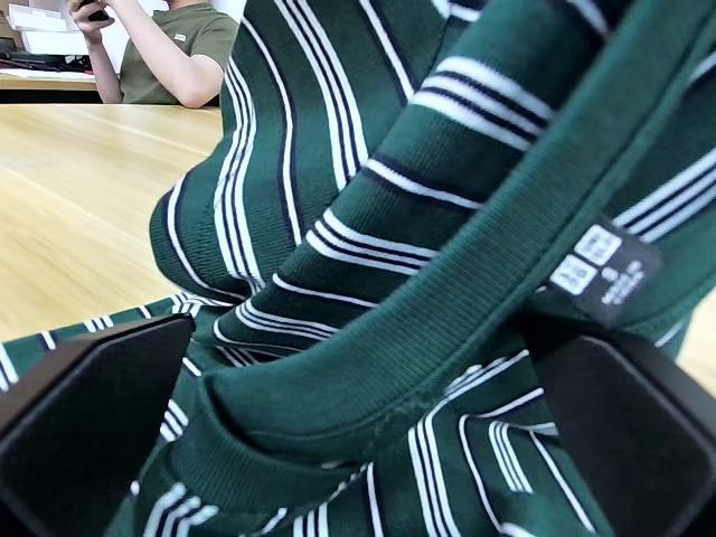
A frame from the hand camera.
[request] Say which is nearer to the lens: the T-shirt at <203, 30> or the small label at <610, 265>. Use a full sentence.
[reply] Of the T-shirt at <203, 30> and the small label at <610, 265>, the lower depth value goes to the small label.
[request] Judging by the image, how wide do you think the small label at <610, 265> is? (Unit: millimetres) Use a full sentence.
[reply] The true width of the small label at <610, 265> is 16 millimetres.
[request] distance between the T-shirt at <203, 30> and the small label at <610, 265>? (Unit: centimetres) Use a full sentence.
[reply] The straight-line distance between the T-shirt at <203, 30> and the small label at <610, 265> is 109 centimetres.
